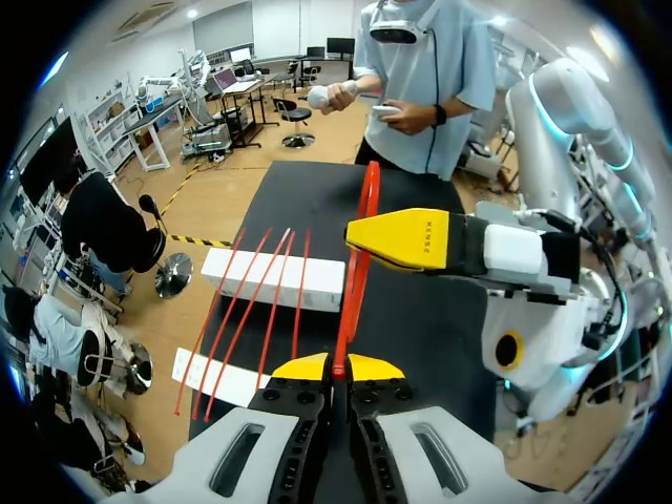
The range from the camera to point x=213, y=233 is 153.3 cm.
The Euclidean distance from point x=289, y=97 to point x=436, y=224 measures 431.3 cm.
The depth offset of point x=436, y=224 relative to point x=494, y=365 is -2.6 cm.
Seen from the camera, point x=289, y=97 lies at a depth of 313.4 cm.
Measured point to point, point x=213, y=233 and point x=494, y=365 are 181.8 cm apart.
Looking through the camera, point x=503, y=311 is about 12.9 cm away.
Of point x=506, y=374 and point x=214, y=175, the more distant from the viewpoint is point x=214, y=175.
